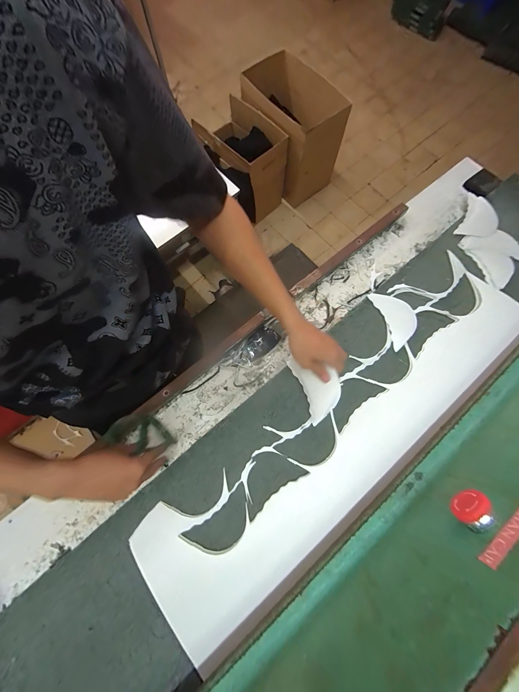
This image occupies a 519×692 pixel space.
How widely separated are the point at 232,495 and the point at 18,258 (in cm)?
48.5

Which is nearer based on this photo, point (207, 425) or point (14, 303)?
point (14, 303)

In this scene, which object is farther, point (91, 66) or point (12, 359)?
point (12, 359)

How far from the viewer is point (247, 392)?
0.56 meters

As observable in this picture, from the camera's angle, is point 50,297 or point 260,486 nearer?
point 50,297

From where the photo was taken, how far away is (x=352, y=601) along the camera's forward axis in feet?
1.05

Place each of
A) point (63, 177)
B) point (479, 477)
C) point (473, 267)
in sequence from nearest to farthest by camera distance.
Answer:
1. point (63, 177)
2. point (479, 477)
3. point (473, 267)

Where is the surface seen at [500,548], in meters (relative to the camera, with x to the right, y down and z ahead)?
(0.234, 0.196, 0.248)

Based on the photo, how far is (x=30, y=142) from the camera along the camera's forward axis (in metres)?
0.15

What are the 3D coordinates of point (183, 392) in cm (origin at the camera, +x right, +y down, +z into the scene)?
(-16.7, 10.2, 55.8)

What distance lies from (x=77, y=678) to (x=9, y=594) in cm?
18.4

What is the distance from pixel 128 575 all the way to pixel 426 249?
92.4 cm

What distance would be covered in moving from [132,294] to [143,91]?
182 mm

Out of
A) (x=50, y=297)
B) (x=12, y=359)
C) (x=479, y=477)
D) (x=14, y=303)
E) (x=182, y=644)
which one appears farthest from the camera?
(x=182, y=644)

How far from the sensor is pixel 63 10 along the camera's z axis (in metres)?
0.13

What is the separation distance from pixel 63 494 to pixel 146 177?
0.40 m

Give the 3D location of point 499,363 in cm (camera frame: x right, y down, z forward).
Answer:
(44.6, 3.3, 47.5)

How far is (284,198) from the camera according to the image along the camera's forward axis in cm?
196.4

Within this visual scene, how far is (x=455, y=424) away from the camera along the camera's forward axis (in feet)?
1.40

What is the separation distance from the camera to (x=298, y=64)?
5.718 ft

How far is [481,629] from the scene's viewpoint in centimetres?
21.0

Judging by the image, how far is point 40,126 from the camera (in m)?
0.15

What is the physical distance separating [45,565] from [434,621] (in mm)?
622
